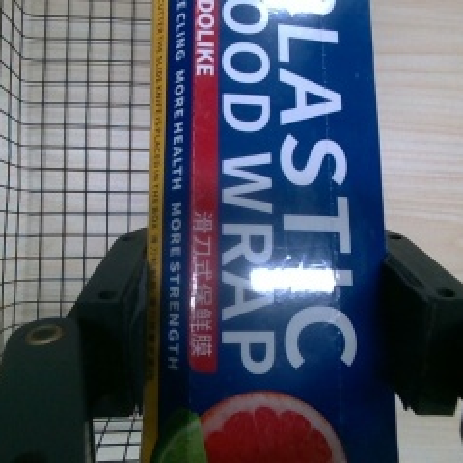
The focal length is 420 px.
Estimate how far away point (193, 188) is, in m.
0.08
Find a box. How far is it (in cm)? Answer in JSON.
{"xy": [271, 392], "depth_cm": 7.5}
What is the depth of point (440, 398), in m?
0.07
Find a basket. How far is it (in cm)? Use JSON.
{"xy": [45, 126], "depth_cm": 24.7}
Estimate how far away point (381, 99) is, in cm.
25.9
